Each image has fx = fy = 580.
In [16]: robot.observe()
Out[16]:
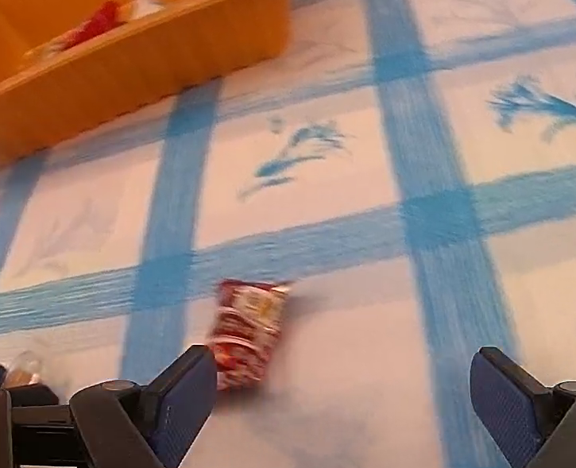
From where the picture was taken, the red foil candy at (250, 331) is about 196 millimetres away.
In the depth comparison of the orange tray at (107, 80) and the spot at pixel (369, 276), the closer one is the spot at pixel (369, 276).
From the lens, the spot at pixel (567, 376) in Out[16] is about 162 millimetres away.
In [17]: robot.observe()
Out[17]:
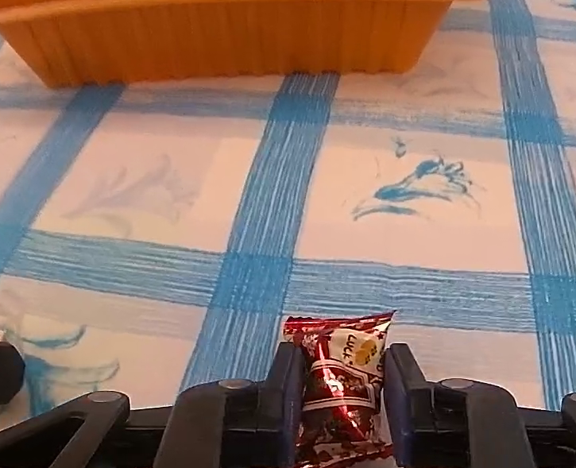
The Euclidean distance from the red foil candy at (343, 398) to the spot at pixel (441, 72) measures 228 millimetres.
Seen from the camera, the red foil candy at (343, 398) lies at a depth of 133 millimetres.
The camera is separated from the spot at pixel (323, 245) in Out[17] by 226 millimetres.
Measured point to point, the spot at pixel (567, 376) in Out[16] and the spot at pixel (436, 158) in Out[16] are 112 millimetres apart.
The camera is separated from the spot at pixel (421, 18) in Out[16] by 317 millimetres.
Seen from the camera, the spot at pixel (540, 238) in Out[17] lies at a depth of 221 millimetres.
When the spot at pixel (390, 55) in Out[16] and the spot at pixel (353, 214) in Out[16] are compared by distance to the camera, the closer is the spot at pixel (353, 214) in Out[16].
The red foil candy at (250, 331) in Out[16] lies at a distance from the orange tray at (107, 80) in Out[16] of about 190 millimetres.
